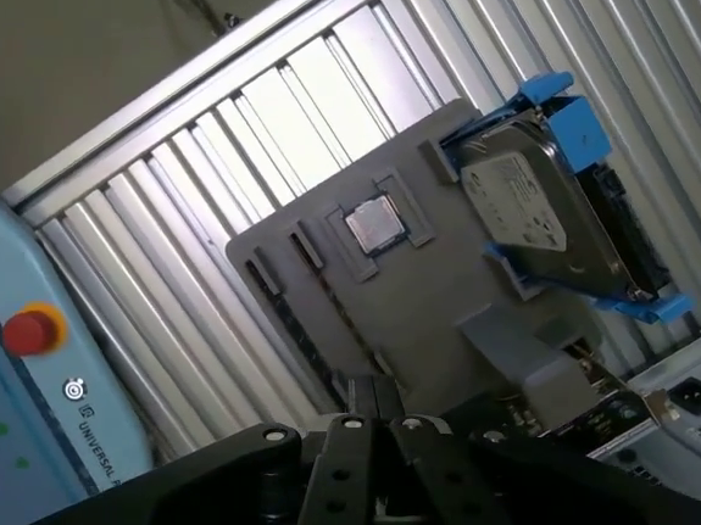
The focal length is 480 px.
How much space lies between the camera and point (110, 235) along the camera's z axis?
35.4 cm

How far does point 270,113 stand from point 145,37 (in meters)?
0.910

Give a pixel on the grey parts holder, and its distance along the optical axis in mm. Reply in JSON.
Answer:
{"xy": [434, 313], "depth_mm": 360}

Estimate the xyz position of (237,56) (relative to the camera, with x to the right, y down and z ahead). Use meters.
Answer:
(-0.082, -0.148, 0.341)

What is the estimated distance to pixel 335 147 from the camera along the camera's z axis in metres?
0.351

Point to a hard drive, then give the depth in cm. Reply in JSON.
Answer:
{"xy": [544, 210], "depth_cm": 24.2}

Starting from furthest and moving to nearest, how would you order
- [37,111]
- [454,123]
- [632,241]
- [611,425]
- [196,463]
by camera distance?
[37,111]
[611,425]
[454,123]
[632,241]
[196,463]

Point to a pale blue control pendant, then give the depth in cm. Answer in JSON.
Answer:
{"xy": [20, 363], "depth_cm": 33.2}

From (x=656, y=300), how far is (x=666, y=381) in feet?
0.648

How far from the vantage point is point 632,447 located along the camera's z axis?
0.314 m

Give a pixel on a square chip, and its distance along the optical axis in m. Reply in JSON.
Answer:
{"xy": [373, 223], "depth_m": 0.339}

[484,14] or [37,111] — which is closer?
[484,14]

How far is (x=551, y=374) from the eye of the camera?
22.7cm

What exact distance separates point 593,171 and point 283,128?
216 millimetres

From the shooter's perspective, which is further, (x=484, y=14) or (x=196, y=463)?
(x=484, y=14)

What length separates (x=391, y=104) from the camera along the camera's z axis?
347 mm

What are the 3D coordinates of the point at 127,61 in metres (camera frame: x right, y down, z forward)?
(-0.505, -0.455, 1.063)

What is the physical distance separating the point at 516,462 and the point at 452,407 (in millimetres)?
271

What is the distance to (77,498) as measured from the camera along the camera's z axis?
347 mm

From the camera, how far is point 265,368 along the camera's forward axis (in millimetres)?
370

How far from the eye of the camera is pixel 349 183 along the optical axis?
0.345 meters
